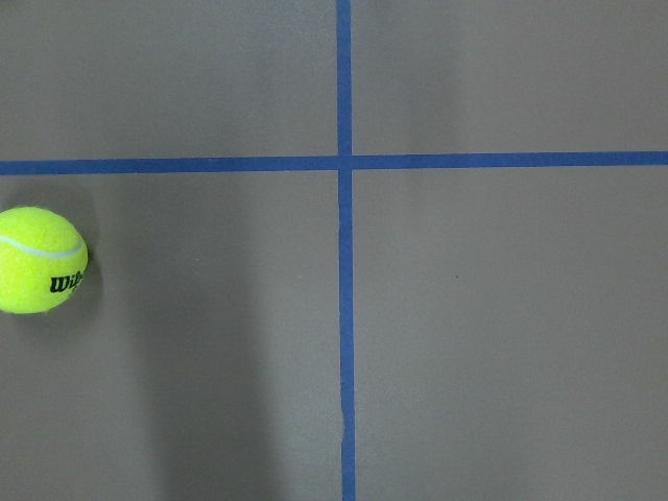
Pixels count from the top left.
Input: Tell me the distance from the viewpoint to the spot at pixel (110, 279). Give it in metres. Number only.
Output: 0.347
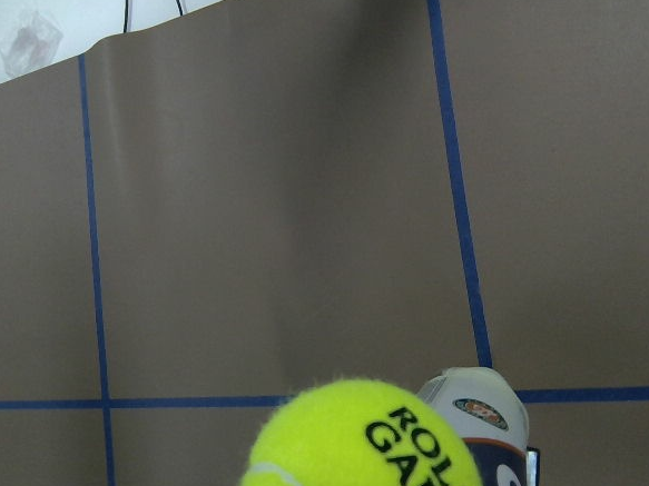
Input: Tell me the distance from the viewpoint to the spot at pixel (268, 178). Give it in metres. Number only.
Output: 0.491
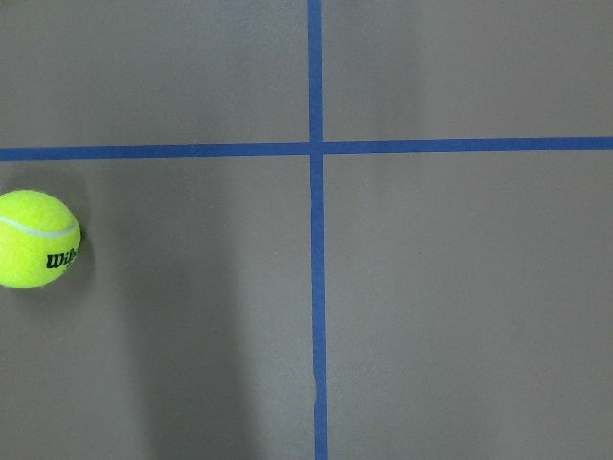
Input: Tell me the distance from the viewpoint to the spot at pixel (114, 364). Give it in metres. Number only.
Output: 0.353
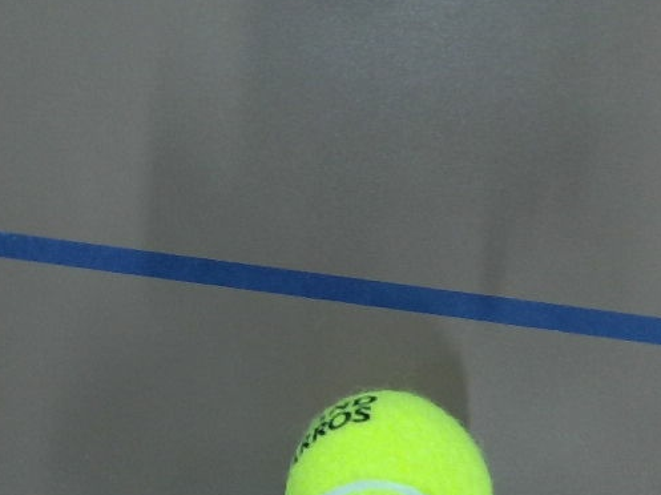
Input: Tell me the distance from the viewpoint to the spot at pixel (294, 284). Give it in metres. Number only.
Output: 0.236
